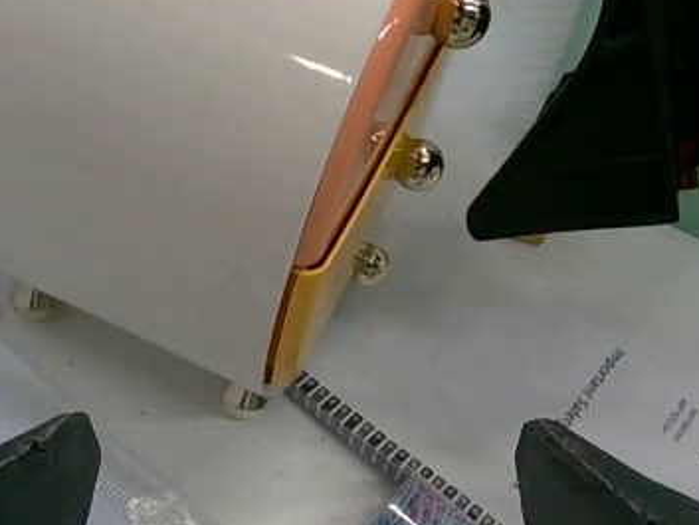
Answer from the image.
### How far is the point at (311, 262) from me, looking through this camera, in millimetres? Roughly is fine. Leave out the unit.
256

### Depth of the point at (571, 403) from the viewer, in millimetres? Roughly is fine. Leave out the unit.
451

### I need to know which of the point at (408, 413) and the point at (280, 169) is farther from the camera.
point at (408, 413)

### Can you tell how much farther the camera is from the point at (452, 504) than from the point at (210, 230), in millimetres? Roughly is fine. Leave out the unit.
109

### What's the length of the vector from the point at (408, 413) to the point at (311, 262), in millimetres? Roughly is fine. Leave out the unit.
185

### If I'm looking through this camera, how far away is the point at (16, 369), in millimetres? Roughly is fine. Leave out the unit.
390

